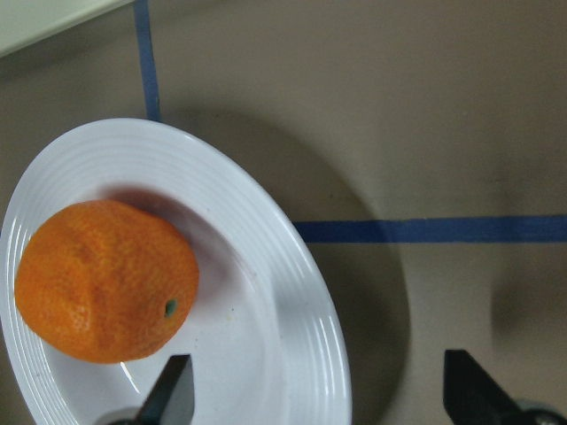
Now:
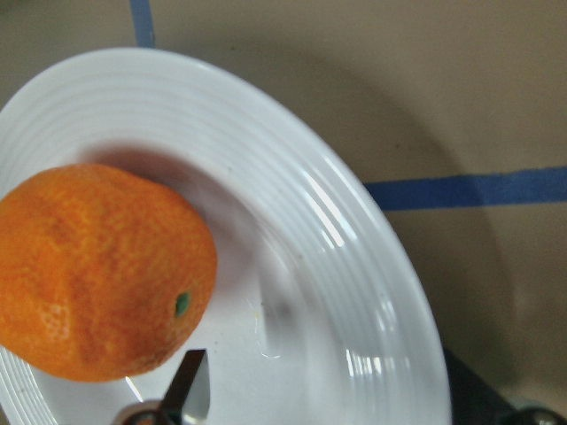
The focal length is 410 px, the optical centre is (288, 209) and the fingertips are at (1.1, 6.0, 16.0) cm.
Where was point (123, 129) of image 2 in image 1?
[132, 175]
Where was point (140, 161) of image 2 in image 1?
[144, 198]
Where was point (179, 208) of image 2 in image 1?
[170, 237]
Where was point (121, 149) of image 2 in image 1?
[130, 188]
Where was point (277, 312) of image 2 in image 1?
[243, 316]
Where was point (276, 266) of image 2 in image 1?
[243, 281]
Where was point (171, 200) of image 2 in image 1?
[165, 231]
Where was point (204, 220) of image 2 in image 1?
[190, 245]
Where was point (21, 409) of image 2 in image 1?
[36, 391]
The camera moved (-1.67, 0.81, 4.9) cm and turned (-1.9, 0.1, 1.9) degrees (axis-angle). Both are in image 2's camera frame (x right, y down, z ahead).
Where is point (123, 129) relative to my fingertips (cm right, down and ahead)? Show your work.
Same point in image 1: (132, 175)
Lens distortion: small
Corrected for the turn = (132, 175) rotated by (1.9, -0.1, -1.9) degrees = (129, 166)
Disparity in y = 166 - 129 = 37 px
Pixels from centre = 166 - 209 = -43 px
Depth = (focal length * move down - pixels from centre * move ahead) / disparity = (410 * 0.81 - (-43) * 4.9) / 37 = (332.1 - (-210.7)) / 37 = 542.8 / 37 = 14.7 cm
Right of the camera = (x - centre x) * depth / focal length = (123 - 288) * 14.7 / 410 = -5.9 cm
Down from the camera = (y - centre y) * depth / focal length = (129 - 209) * 14.7 / 410 = -2.9 cm
Offset = (right, down, depth) - fingertips = (-5.9, -2.9, 14.7) - (1.1, 6.0, 16.0) = (-7.0, -8.9, -1.3) cm
If I closed now, would that point be between the fingertips? no
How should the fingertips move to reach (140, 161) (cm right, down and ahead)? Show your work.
Same point in image 1: (144, 198)
Lens distortion: small
Corrected for the turn = (144, 198) rotated by (1.9, -0.1, -1.9) degrees = (143, 189)
Disparity in y = 189 - 161 = 28 px
Pixels from centre = 189 - 209 = -20 px
Depth = (focal length * move down - pixels from centre * move ahead) / disparity = (410 * 0.81 - (-20) * 4.9) / 28 = (332.1 - (-98)) / 28 = 430.1 / 28 = 15.4 cm
Right of the camera = (x - centre x) * depth / focal length = (140 - 288) * 15.4 / 410 = -5.6 cm
Down from the camera = (y - centre y) * depth / focal length = (161 - 209) * 15.4 / 410 = -1.8 cm
Offset = (right, down, depth) - fingertips = (-5.6, -1.8, 15.4) - (1.1, 6.0, 16.0) = (-6.7, -7.8, -0.6) cm
If I closed now, would that point be between the fingertips? no
